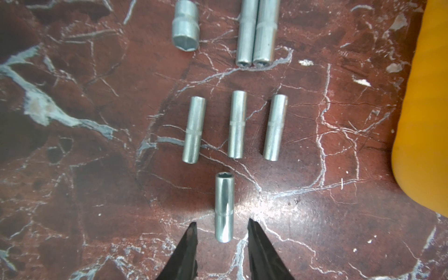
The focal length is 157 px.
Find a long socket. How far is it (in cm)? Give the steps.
Location: (224, 208)
Opposite edges: (214, 207), (234, 207)
Size in the image = 234 - 214 = 20 px
Real size: about 1.4 cm
Distance = focal length * real size / size in the image = 157 * 1.4 / 20 = 11.0 cm
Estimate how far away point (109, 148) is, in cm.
12.1
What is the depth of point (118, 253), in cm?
13.0
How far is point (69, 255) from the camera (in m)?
0.128
